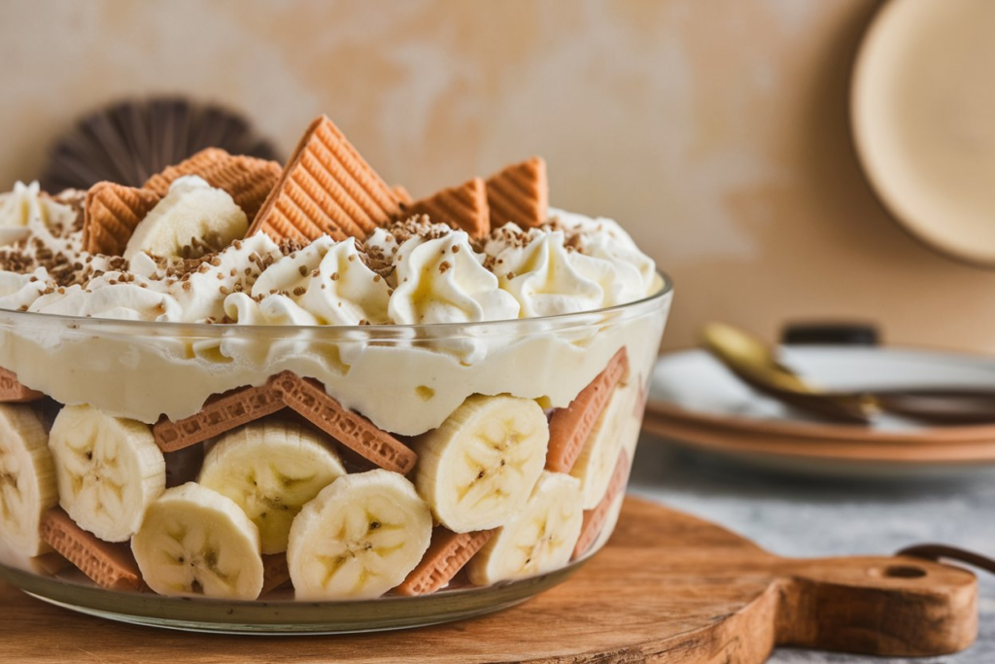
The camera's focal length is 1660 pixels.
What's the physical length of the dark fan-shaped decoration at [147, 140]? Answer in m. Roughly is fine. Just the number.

0.09

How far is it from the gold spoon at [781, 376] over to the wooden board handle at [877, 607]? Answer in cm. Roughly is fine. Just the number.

22

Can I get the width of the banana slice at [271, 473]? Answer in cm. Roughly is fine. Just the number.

3

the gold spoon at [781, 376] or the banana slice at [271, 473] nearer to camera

banana slice

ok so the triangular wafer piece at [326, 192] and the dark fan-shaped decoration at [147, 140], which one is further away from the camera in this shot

dark fan-shaped decoration

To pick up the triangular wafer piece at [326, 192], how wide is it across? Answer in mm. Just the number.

37

